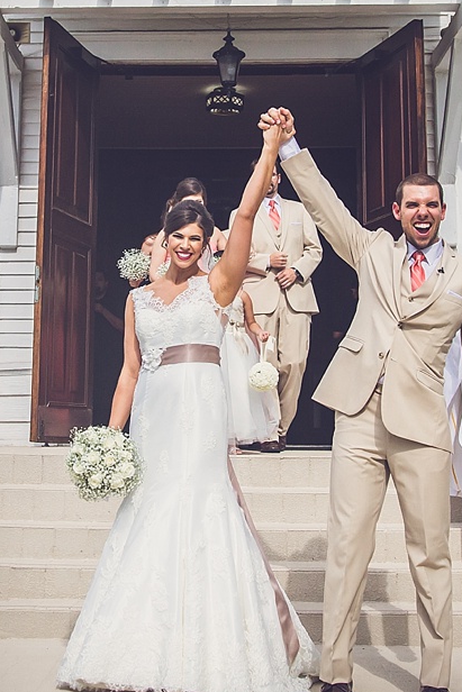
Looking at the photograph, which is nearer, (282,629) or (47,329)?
(282,629)

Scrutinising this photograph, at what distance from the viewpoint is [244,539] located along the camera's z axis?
4361mm

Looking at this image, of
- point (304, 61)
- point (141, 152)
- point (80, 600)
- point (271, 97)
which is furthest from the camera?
point (141, 152)

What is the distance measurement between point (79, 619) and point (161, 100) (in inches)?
335

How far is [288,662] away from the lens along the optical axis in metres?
4.38

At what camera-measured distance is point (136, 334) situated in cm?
462

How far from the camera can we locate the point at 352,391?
166 inches

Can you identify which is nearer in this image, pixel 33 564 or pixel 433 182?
pixel 433 182

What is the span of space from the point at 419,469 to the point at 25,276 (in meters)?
5.45

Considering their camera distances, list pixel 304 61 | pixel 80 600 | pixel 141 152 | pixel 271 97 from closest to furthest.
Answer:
1. pixel 80 600
2. pixel 304 61
3. pixel 271 97
4. pixel 141 152

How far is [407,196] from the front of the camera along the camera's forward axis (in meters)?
4.15

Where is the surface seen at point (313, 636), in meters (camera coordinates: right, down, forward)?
(0.43, 1.49, 5.20)

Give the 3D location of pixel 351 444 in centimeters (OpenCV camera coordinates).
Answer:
(51, 41, 419)

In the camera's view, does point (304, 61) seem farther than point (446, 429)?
Yes

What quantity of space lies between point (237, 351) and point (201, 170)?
7785 mm

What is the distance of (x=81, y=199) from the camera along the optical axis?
28.1ft

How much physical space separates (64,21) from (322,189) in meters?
5.39

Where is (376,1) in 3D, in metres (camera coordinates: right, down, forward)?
(1.11, -2.65, 7.37)

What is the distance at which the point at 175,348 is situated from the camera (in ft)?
14.9

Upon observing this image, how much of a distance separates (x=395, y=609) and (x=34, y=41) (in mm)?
5953

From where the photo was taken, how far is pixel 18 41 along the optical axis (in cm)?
857

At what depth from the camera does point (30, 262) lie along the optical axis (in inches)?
345

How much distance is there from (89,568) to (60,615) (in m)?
0.38
